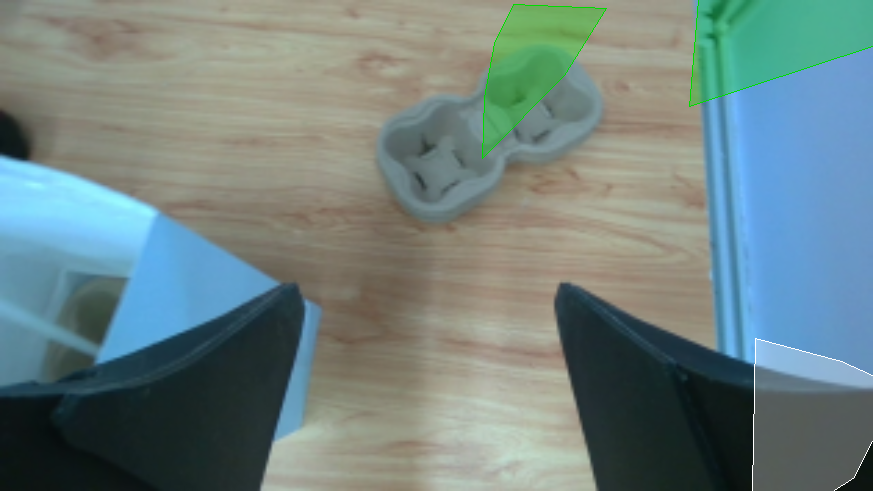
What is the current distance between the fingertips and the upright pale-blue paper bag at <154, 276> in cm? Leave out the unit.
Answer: 12.3
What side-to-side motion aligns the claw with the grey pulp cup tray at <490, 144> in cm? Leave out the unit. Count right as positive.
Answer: 5.4
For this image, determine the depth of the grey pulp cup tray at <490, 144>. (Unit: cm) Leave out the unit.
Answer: 39.6
